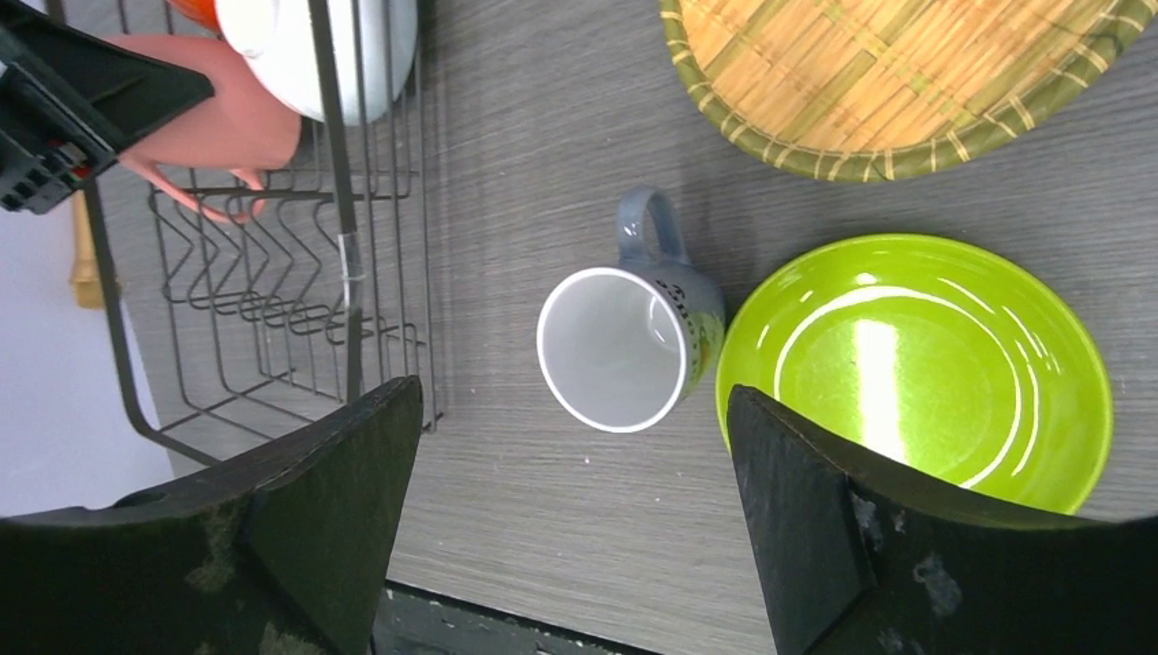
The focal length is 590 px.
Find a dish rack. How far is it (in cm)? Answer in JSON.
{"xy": [287, 296], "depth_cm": 49.6}
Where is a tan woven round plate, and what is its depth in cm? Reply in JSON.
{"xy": [862, 89], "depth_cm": 23.8}
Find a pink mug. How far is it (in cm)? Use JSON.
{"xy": [235, 135], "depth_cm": 36.3}
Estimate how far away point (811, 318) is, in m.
0.270
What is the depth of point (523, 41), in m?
0.329
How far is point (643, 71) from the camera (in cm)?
29.7
